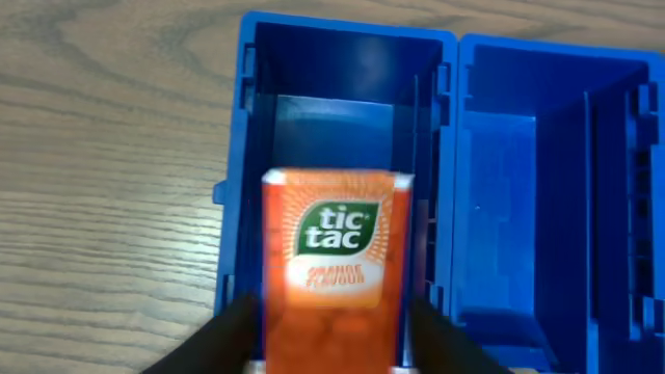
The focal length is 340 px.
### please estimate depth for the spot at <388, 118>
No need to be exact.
226 millimetres

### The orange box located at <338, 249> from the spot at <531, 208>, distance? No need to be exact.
196 millimetres

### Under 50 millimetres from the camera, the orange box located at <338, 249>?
no

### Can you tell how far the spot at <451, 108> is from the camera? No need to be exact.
145 millimetres

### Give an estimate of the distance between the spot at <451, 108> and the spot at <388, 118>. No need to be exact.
83 millimetres

